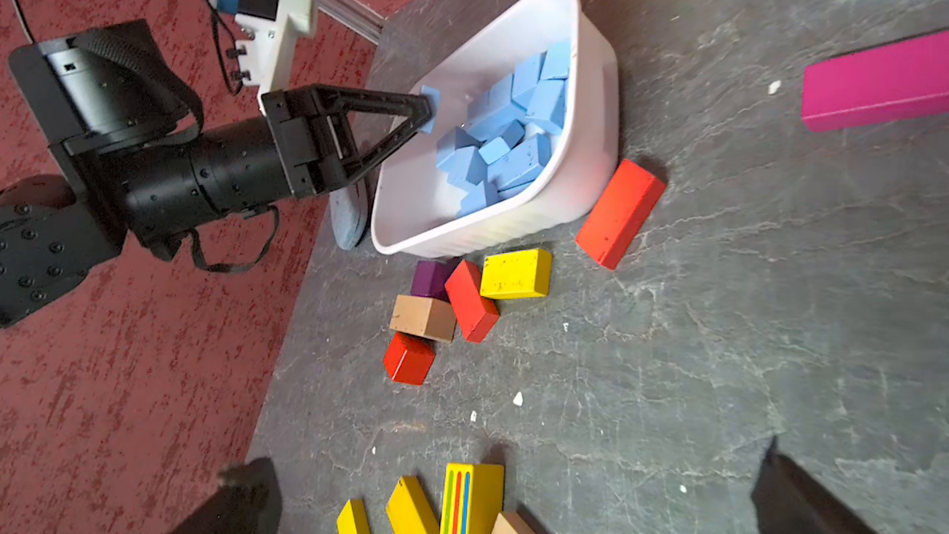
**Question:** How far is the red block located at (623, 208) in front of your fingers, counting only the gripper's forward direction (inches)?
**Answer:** Counting only the direction the gripper points, the red block located at (623, 208) is ahead of the jaw tips by 8.2 in.

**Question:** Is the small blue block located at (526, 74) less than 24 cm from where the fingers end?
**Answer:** Nope

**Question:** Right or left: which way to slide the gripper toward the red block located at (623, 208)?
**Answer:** The red block located at (623, 208) is positioned to the gripper's right.

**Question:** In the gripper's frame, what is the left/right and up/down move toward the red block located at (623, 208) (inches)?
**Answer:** To line the gripper up with the red block located at (623, 208) in its own frame, it should move 2.6 in to the right and 1.7 in down.

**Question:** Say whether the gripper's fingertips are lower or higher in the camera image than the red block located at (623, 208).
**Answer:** The gripper's fingertips are lower in the camera image.

